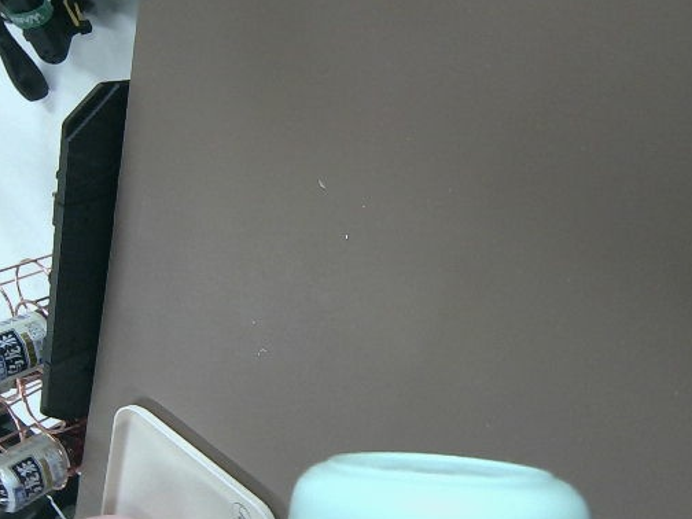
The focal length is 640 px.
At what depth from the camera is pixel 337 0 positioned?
1.347 feet

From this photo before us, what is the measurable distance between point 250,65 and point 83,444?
52.5cm

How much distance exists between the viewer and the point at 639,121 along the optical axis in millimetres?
334

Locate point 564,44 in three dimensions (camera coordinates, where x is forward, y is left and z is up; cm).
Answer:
(34.4, -12.0, 11.8)

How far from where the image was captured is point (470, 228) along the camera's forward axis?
408 mm

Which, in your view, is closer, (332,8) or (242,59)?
(332,8)

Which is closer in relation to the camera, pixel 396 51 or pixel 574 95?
pixel 574 95

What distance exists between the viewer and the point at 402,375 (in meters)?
0.47

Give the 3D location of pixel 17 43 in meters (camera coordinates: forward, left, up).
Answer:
(0.719, 0.366, 0.241)

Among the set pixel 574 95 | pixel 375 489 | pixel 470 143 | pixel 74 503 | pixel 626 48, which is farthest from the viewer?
pixel 74 503

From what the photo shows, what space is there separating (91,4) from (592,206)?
1.857 ft

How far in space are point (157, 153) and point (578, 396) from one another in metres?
0.38

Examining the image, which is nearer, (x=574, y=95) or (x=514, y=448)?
(x=574, y=95)

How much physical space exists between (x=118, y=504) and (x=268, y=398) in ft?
0.99

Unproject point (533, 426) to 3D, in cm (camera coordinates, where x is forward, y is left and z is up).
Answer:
(42.5, -12.5, -11.2)

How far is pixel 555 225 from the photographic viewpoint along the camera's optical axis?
377 millimetres

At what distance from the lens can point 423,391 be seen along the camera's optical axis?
0.47 m

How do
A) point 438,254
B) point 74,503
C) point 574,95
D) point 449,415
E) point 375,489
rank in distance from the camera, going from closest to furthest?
point 375,489
point 574,95
point 438,254
point 449,415
point 74,503

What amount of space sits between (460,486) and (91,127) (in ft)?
1.64

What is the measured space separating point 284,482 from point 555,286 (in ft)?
1.06

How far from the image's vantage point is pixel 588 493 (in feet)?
1.37

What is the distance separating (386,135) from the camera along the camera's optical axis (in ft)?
1.38

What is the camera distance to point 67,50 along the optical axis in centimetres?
66.4
